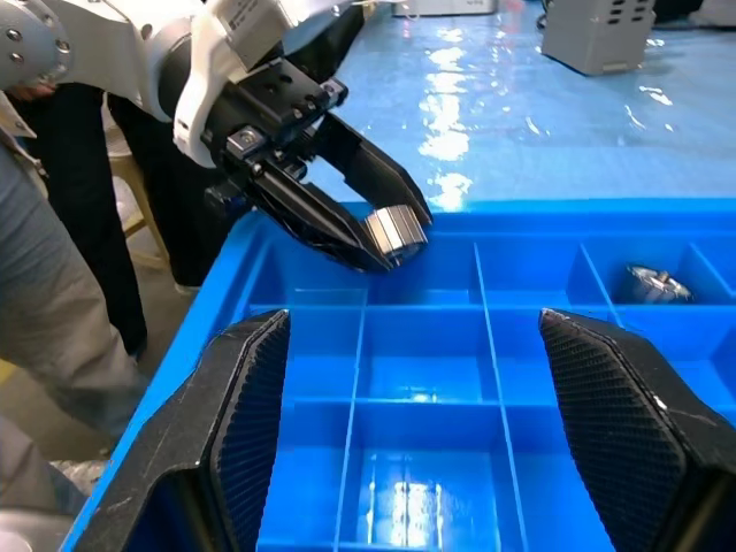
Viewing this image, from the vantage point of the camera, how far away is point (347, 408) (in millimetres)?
176

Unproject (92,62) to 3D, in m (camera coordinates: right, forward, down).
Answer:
(-0.131, 0.218, -0.105)

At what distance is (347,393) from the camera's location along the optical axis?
0.213 metres

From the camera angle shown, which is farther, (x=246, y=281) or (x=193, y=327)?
(x=246, y=281)

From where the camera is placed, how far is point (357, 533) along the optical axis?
172 millimetres

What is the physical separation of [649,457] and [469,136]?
430mm

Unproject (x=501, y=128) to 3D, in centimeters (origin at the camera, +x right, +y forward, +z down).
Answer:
(14.7, 46.9, -15.6)

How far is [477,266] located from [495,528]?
4.59 inches

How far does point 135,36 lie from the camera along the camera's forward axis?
0.206 m

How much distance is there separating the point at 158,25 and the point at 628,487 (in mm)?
244

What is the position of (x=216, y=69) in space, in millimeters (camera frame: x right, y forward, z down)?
(-59, 182, -85)

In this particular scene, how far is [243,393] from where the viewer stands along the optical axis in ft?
0.232

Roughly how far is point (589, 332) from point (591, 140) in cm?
41.6

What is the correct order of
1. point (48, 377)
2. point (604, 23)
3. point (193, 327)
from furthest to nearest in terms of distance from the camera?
point (48, 377), point (604, 23), point (193, 327)

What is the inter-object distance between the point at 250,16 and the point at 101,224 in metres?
0.863

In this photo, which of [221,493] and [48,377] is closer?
[221,493]

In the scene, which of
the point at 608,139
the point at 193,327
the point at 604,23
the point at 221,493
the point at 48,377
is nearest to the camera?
the point at 221,493

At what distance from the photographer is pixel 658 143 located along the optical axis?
0.416 m

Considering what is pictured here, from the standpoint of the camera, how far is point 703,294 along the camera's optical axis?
20.5 centimetres

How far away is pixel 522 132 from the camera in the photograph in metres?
0.455

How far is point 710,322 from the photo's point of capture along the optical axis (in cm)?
19.1

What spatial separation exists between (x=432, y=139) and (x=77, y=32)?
1.057ft

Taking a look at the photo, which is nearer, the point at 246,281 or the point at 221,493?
the point at 221,493
